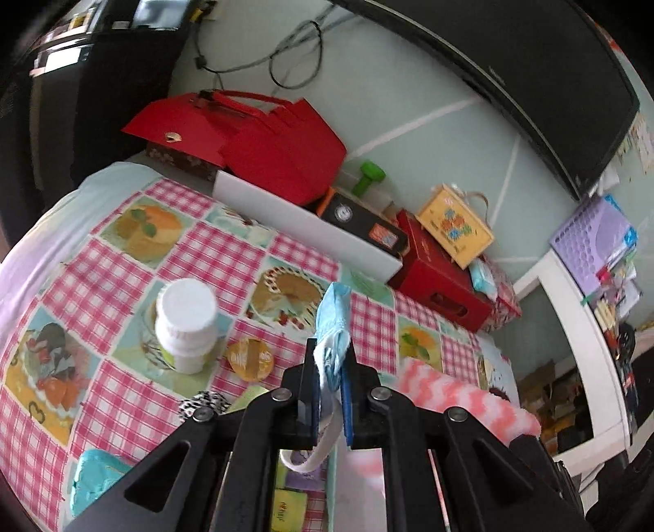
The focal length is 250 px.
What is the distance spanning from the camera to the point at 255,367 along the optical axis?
0.816ft

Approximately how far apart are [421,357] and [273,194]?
1.284 feet

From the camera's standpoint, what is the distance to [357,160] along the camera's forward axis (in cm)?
64.9

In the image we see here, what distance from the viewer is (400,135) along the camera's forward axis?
1.902 feet

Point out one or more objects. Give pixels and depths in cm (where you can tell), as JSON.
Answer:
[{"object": "light-blue face mask", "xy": [334, 323]}, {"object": "white-capped bottle", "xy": [186, 323], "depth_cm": 16.1}, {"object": "bench", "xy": [229, 262], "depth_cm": 33.3}]

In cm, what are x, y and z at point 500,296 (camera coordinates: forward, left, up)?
(63.2, -53.6, -4.6)

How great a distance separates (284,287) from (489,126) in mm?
693

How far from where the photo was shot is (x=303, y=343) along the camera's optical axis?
0.317 m

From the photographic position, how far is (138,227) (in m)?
0.281

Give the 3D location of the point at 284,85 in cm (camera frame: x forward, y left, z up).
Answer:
(51.3, 11.1, 52.3)

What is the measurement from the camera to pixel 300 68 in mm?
477

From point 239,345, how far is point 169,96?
794 millimetres

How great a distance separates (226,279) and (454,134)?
67.3cm

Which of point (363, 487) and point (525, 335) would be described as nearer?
point (363, 487)

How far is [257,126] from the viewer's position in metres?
0.363

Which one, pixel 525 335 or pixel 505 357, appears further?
pixel 525 335

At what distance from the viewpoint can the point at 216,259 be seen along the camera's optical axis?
0.324 meters

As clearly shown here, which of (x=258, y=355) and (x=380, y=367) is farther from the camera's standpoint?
(x=380, y=367)
